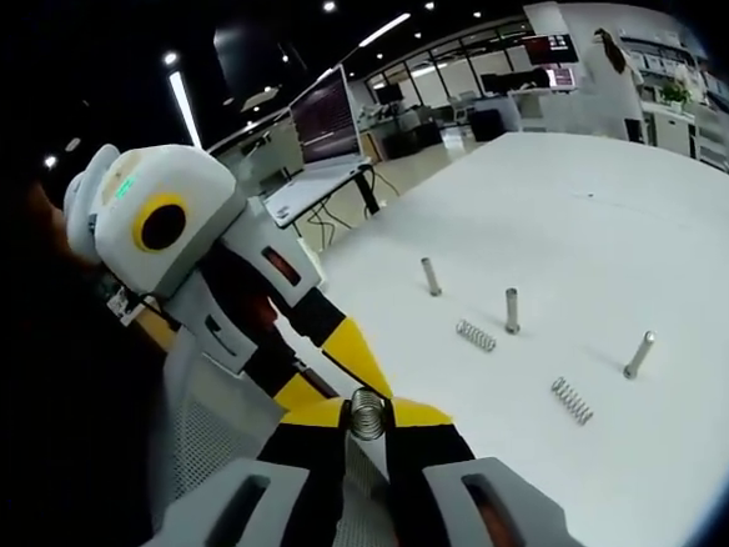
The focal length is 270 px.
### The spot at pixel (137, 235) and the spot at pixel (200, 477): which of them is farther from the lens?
the spot at pixel (200, 477)

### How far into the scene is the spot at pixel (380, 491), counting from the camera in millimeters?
177 mm

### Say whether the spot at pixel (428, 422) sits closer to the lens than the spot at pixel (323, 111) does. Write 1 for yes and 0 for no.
1

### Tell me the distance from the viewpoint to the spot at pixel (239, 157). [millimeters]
5108 mm

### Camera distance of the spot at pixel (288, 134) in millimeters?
5281 mm

